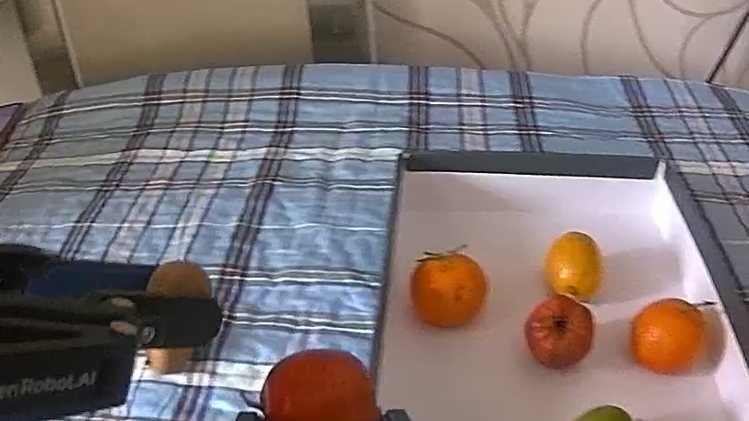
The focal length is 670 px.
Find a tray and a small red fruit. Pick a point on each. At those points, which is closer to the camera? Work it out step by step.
Tray: at (469, 387), depth ~ 30.2 cm
Small red fruit: at (318, 403), depth ~ 13.6 cm
Compare the depths: 13.6 < 30.2
Closer: small red fruit
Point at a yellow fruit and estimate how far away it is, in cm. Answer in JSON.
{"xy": [570, 264], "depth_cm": 32.6}
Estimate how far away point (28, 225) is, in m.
0.467
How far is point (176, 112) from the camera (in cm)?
55.8
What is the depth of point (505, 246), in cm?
37.9
